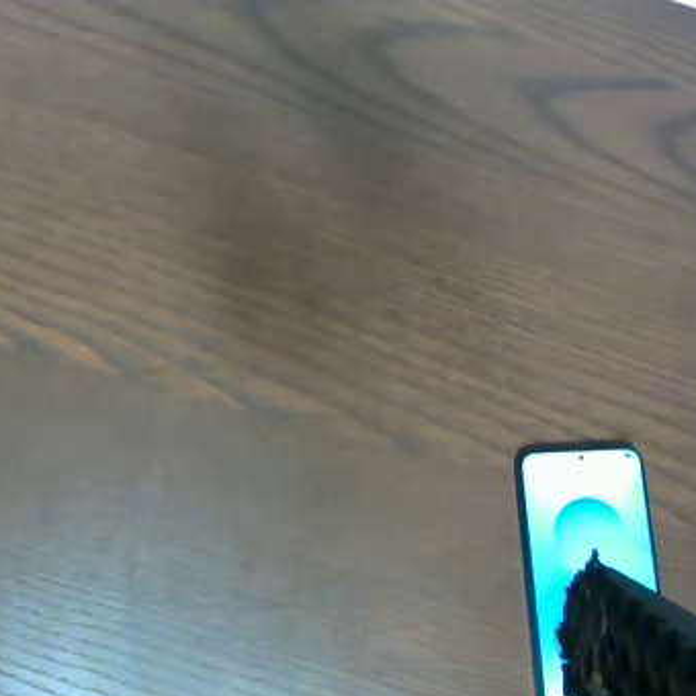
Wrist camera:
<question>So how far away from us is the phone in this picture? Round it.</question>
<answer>38 cm.</answer>
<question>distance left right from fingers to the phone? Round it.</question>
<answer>Right: 18 cm.</answer>
